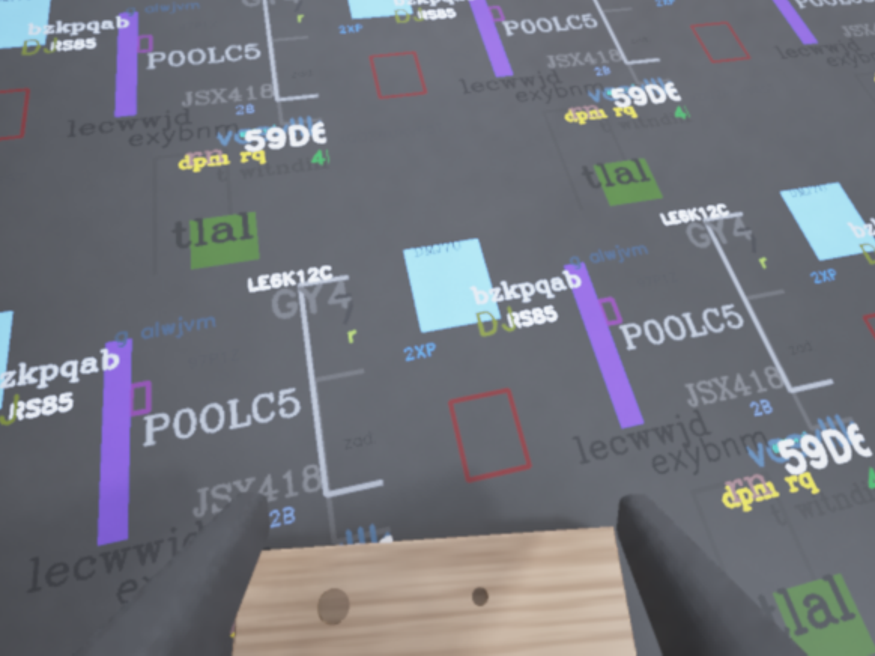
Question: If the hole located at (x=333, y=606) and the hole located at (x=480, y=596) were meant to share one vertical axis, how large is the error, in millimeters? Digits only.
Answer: 36

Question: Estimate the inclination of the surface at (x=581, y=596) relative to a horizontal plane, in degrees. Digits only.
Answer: 0

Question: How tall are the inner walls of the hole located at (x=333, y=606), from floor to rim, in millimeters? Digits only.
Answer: 3

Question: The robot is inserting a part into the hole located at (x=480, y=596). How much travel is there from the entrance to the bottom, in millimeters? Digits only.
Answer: 4

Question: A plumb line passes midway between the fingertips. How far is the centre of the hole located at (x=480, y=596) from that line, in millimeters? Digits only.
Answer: 21

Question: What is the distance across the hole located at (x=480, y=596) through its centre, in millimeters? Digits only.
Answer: 4

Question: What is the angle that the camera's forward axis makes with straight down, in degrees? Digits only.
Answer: 22

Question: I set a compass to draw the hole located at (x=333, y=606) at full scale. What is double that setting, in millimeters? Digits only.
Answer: 8

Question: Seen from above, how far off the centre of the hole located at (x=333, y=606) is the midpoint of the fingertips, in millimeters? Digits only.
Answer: 32

